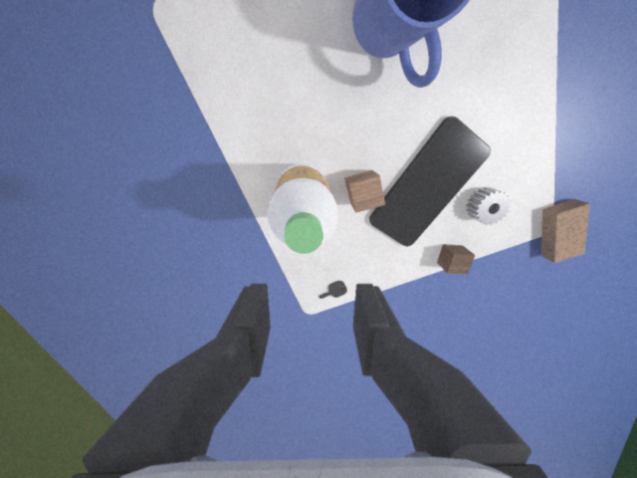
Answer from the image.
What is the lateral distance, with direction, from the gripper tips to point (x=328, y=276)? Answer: From here, 2.4 centimeters to the right.
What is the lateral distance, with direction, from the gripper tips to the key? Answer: From here, 3.4 centimeters to the right.
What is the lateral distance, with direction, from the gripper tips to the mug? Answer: From here, 6.8 centimeters to the right.
